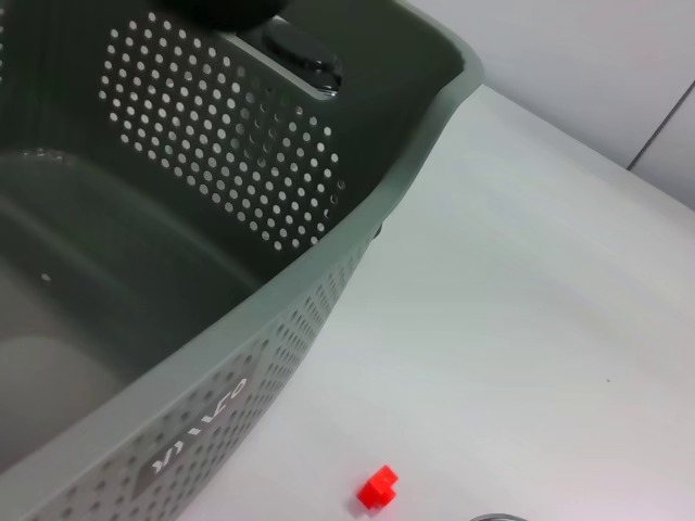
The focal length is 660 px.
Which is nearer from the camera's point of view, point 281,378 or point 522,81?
point 281,378

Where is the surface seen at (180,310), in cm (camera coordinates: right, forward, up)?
(-9.1, 38.0, -2.6)

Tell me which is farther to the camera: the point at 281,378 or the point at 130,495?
the point at 281,378

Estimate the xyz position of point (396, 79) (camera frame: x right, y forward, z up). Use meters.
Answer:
(0.028, 0.322, 0.090)

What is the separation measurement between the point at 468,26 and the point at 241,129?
0.57 meters

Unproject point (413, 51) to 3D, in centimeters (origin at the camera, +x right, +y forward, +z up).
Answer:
(3.4, 31.3, 10.1)

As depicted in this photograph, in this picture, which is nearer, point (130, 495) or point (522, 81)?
point (130, 495)

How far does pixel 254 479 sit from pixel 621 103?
694mm

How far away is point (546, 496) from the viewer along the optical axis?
0.38 m

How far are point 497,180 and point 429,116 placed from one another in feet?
1.43

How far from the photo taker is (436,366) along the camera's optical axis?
16.88 inches

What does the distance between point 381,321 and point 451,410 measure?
7.5cm

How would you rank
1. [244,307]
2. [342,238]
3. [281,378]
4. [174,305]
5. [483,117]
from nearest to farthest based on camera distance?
[244,307] → [342,238] → [281,378] → [174,305] → [483,117]

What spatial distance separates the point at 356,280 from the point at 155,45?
0.20 metres

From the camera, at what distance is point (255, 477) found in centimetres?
32.3

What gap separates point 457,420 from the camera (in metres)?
0.40

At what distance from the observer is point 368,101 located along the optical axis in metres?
0.34

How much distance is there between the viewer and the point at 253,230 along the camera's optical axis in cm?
40.4

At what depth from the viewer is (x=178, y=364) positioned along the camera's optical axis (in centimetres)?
15.7

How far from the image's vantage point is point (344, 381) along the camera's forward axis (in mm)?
390

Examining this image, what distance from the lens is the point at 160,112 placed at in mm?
401

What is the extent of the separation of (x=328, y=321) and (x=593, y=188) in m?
0.45

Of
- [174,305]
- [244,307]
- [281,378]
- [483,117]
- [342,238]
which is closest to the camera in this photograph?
[244,307]
